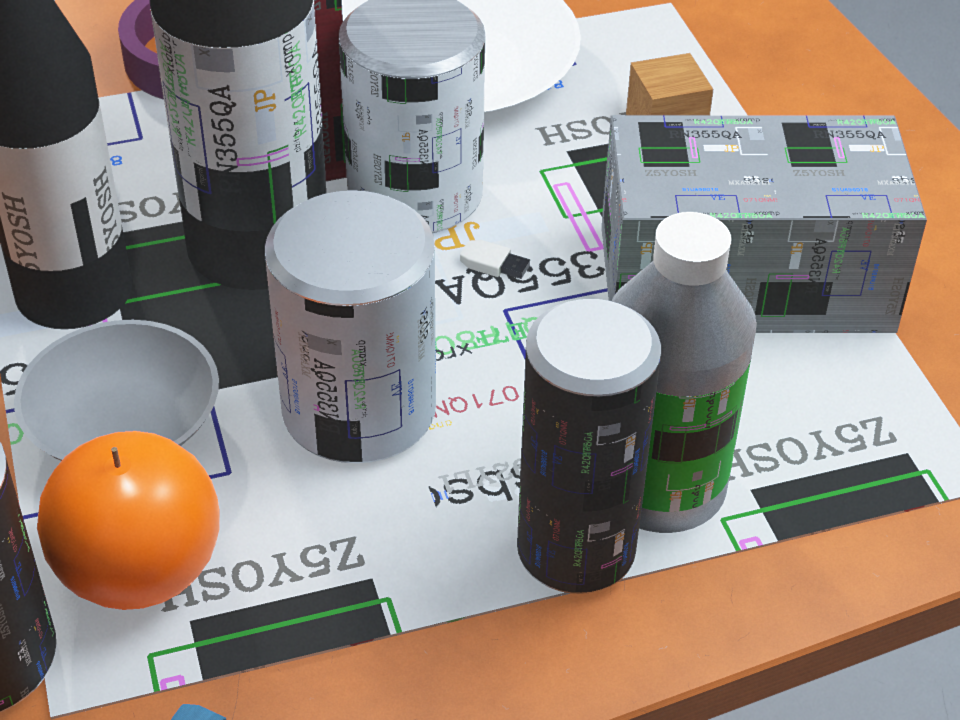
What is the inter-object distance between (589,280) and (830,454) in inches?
6.36

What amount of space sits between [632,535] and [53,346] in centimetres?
29.5

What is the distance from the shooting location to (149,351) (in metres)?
0.820

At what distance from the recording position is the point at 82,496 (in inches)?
26.96

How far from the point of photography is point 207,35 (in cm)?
75.9

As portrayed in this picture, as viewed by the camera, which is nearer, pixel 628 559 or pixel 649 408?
pixel 649 408

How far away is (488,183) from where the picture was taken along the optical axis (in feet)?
3.060

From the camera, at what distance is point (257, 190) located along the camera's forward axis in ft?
2.702

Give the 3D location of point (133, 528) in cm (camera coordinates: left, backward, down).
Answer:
(14.0, -68.1, 6.8)

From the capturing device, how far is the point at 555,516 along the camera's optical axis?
698 mm

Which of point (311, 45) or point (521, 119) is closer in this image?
point (311, 45)

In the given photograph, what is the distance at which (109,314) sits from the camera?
85.3 centimetres

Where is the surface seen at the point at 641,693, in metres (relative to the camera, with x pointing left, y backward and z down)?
(-0.067, -0.702, 0.139)

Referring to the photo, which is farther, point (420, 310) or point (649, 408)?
point (420, 310)

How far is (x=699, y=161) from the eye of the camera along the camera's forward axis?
0.826 m

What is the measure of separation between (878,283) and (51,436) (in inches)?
15.94

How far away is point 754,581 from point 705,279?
152 mm
